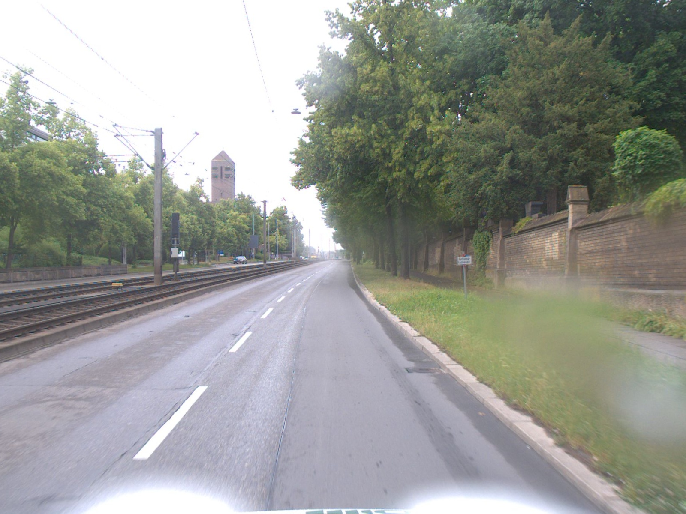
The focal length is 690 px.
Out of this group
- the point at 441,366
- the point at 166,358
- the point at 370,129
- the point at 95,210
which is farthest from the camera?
the point at 95,210

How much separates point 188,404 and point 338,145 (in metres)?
26.4

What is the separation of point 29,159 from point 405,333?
36.6 meters

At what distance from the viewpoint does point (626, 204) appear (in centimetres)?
1624

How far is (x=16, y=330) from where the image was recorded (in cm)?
1258

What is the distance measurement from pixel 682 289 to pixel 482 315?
374 cm

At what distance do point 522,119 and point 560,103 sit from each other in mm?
2237

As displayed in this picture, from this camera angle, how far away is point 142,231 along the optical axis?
64.9 m

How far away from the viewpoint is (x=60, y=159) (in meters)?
45.3

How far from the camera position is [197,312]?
18.1 metres

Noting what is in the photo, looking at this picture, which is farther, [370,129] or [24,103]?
[24,103]

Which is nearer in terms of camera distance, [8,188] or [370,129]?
[370,129]

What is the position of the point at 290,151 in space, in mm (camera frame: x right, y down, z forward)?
(-2823, -5381, 36934)

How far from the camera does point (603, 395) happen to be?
6070 millimetres

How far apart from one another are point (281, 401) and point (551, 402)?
283 cm

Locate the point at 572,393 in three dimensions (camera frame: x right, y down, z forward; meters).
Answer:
(2.05, 1.17, 6.26)

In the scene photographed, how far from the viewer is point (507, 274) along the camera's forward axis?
2788 centimetres

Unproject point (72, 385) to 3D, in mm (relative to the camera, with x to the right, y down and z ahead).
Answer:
(-3195, 1449, 8089)

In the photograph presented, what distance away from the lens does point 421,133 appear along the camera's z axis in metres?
32.6

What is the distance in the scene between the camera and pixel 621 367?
697 cm

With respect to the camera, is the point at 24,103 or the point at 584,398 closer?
the point at 584,398

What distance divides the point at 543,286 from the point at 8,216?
3382 cm

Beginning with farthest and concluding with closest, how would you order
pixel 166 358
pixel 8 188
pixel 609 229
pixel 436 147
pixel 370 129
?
pixel 8 188
pixel 370 129
pixel 436 147
pixel 609 229
pixel 166 358
